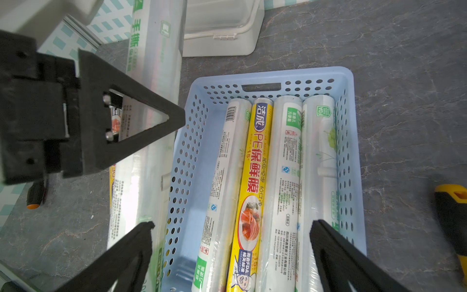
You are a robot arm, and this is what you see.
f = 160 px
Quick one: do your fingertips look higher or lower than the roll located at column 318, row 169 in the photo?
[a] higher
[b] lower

b

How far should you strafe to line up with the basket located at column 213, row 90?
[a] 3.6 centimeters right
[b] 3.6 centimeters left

b

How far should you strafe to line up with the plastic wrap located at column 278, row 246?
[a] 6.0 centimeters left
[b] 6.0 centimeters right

b

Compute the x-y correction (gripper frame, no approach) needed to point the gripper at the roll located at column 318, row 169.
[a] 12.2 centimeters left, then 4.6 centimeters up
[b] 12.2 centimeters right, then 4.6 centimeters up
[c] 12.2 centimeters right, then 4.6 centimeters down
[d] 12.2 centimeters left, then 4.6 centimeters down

c

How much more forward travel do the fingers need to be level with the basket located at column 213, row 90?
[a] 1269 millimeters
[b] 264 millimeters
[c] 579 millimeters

b

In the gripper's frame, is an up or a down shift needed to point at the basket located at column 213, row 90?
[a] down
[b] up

b

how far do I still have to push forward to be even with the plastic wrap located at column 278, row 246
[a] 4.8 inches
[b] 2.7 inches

b

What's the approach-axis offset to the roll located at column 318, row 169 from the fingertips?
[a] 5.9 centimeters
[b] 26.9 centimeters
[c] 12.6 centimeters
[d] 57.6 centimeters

c

